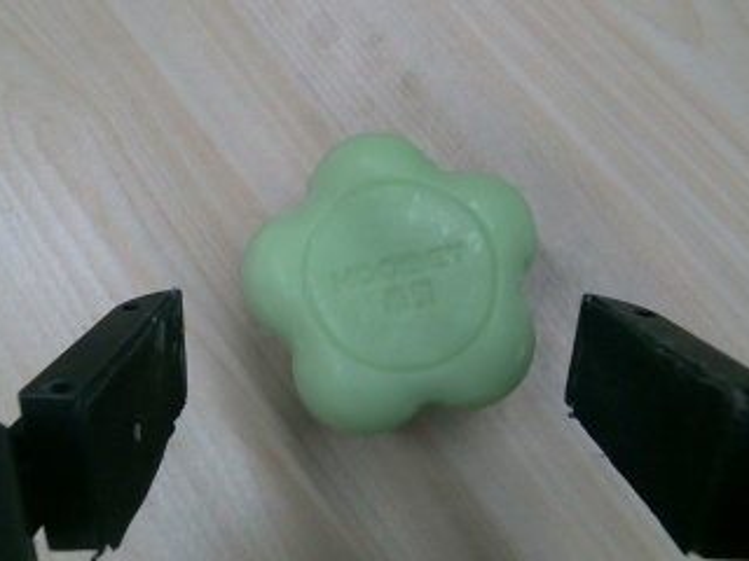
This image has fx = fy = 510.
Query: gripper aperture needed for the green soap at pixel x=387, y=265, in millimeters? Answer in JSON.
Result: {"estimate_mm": 57}
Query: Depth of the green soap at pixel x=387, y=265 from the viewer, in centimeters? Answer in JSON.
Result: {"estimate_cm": 10.3}
